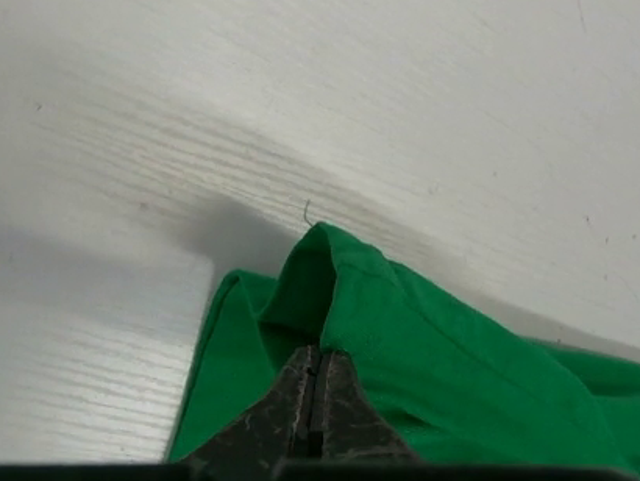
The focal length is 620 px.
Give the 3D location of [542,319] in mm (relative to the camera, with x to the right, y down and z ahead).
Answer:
(107, 38, 289)

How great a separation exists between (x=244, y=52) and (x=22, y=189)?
8.2cm

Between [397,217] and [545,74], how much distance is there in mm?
94

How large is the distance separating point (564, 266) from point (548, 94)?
81 mm

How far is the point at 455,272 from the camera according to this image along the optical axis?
10.30 inches

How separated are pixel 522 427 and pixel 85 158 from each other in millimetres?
187

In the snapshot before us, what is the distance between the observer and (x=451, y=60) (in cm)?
24.5

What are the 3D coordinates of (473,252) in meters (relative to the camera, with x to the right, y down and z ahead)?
(0.067, 0.005, 0.265)

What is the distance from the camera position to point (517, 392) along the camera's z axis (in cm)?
23.4

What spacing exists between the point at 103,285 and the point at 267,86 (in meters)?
0.086

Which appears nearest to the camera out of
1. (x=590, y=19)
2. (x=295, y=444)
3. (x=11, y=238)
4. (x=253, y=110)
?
(x=295, y=444)

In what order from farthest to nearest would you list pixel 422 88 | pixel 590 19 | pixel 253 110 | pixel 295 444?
pixel 590 19 → pixel 422 88 → pixel 253 110 → pixel 295 444

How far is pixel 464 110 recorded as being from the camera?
0.825ft

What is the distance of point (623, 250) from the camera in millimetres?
306

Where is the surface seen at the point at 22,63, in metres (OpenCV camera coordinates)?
(-0.085, -0.051, 0.184)

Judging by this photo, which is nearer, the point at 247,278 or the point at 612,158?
the point at 247,278

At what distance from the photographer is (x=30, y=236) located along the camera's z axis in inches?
7.51

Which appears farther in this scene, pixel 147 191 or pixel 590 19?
pixel 590 19

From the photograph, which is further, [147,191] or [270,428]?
[147,191]

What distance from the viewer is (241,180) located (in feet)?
0.709

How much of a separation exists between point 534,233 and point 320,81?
12.4cm

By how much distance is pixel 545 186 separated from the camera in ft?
0.908

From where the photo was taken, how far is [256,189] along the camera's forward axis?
0.719ft
